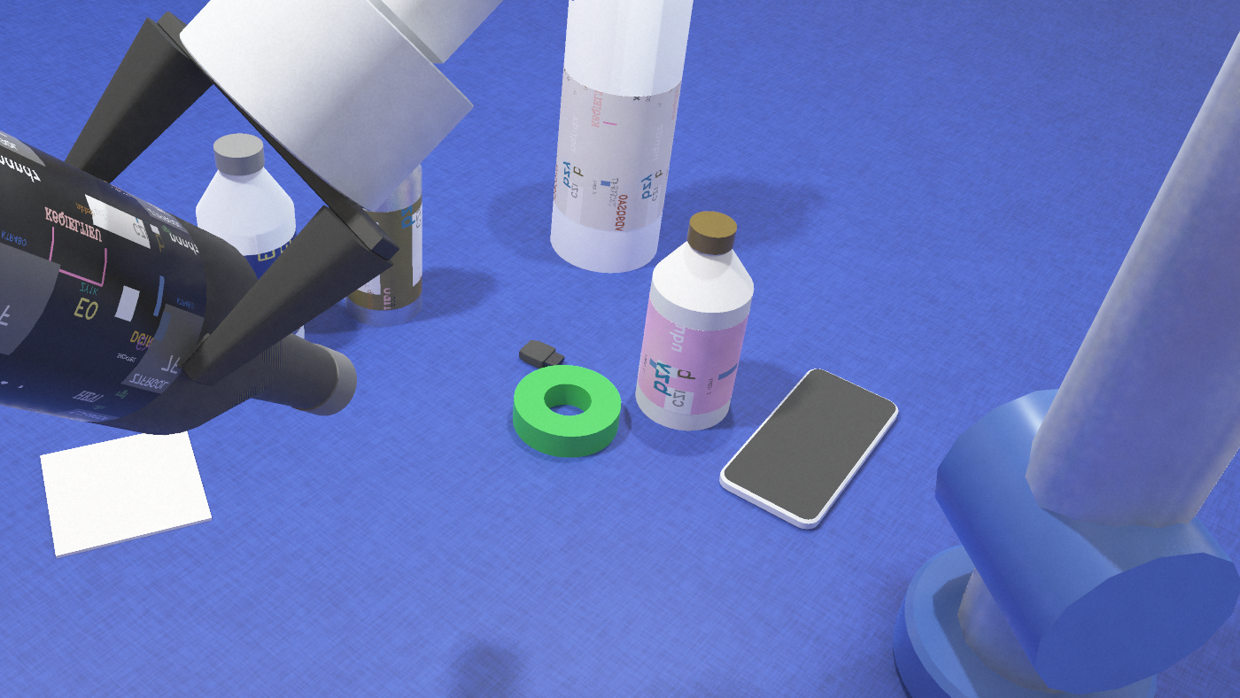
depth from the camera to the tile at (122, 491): 0.733 m
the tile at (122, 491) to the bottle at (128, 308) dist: 0.414 m
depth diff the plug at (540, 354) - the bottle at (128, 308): 0.502 m
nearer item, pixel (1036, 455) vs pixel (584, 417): pixel (1036, 455)
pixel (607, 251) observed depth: 0.949 m
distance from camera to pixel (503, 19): 1.306 m
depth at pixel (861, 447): 0.821 m
